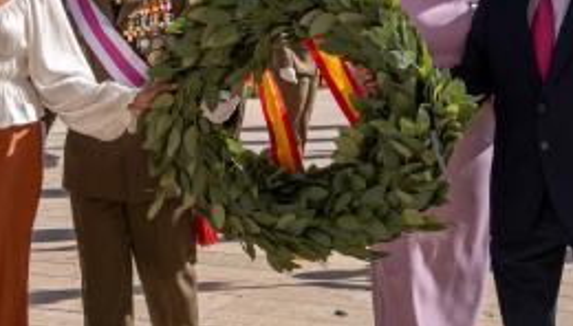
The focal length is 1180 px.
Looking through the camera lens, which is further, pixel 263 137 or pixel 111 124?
pixel 263 137

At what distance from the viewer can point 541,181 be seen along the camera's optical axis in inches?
143

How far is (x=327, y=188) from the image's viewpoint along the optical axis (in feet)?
11.6

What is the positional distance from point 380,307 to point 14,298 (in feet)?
4.08

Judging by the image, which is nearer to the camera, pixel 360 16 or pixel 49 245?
pixel 360 16

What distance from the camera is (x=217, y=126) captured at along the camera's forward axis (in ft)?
12.2

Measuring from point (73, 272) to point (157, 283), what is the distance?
8.03 ft

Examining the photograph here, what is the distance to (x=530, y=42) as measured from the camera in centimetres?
362

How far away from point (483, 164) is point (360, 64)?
0.83 meters

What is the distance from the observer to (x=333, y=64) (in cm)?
400

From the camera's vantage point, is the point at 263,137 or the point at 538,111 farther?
the point at 263,137

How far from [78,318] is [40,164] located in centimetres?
186

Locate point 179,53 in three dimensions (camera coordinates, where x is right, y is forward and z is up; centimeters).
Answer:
(-33, 360, 33)

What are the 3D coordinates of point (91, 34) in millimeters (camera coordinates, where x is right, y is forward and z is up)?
(-664, 3996, 439)

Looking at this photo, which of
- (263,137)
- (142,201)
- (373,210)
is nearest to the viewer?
(373,210)

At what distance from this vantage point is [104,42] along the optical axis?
3994 mm

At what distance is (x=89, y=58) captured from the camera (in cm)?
404

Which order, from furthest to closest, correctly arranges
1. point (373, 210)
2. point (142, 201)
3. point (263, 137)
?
point (263, 137) → point (142, 201) → point (373, 210)

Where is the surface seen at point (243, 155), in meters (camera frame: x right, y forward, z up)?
(-0.14, 3.72, 0.02)

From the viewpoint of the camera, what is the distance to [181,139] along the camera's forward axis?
3.57 m

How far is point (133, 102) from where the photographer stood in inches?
145

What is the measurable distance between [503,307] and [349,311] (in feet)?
6.72

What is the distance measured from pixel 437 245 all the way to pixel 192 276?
889 millimetres
